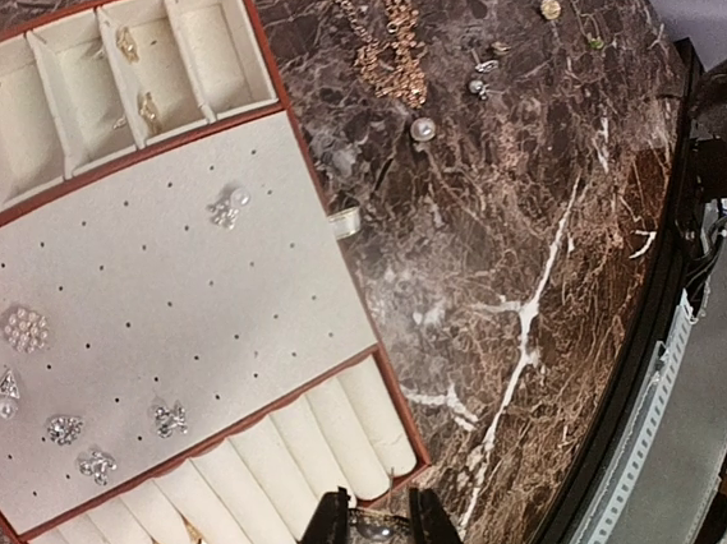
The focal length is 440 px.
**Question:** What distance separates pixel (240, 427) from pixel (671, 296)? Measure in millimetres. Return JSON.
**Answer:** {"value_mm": 381}

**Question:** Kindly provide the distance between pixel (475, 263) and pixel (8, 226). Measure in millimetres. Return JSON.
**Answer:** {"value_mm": 195}

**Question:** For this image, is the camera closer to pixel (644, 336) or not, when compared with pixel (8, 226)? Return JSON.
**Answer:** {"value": false}

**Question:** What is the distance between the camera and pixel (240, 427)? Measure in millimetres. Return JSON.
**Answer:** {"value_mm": 134}

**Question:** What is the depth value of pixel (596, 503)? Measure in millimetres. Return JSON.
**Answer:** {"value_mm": 277}

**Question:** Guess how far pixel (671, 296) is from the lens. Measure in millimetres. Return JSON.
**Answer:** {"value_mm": 334}

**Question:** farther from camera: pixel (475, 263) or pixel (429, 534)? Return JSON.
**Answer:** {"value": "pixel (475, 263)"}

